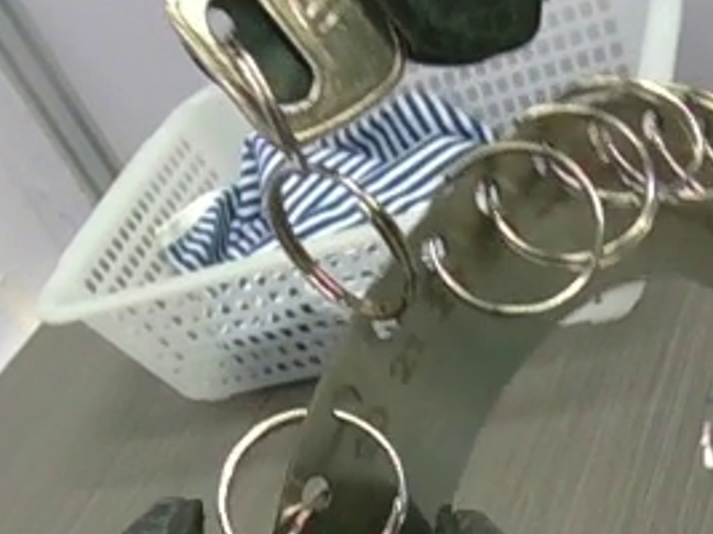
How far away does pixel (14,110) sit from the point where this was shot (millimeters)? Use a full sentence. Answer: The estimated depth of pixel (14,110) from the camera is 931 millimeters.
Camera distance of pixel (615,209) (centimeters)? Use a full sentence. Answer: The range from the camera to pixel (615,209) is 15.0 centimeters.
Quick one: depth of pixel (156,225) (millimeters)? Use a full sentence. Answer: From where the picture was taken, pixel (156,225) is about 726 millimeters away.
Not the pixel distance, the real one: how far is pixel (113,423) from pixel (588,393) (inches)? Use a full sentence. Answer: Measured point to point, pixel (113,423) and pixel (588,393) are 12.4 inches apart.
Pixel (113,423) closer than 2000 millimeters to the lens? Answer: Yep
